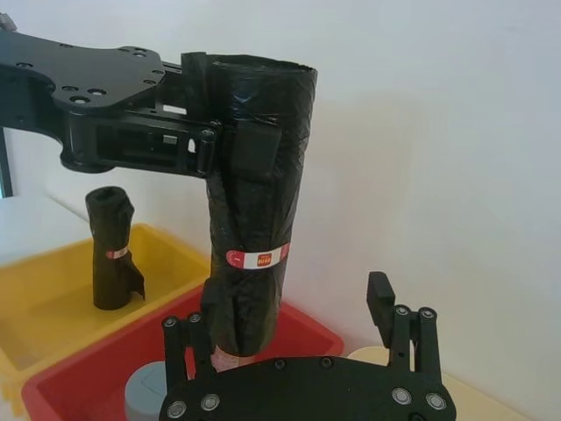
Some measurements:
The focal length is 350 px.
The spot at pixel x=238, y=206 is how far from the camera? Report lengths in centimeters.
14.8 cm

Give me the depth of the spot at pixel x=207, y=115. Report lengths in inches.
5.2 in

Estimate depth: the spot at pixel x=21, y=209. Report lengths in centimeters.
64.4 cm

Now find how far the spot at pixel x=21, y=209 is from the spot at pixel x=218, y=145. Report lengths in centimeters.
69.5 cm

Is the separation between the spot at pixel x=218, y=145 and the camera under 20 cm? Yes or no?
yes

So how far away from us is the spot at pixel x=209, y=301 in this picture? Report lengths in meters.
0.157 m

